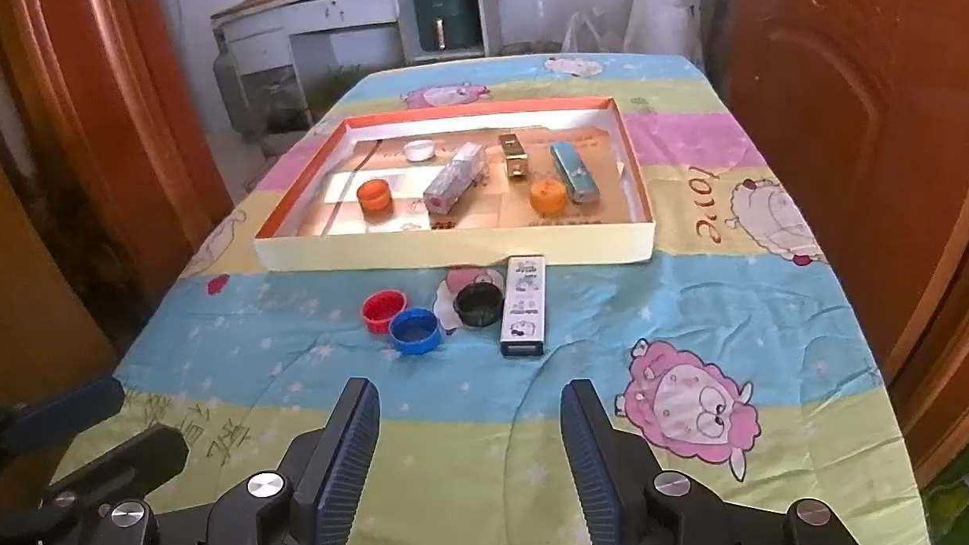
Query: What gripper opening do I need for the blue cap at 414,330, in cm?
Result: 3.1 cm
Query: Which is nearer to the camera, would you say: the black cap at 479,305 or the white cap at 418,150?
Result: The black cap
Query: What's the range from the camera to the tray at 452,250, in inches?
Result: 13.1 in
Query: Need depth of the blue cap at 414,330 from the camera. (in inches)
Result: 11.7 in
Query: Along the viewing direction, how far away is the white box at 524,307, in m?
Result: 0.291 m
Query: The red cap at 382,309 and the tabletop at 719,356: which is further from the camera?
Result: The red cap
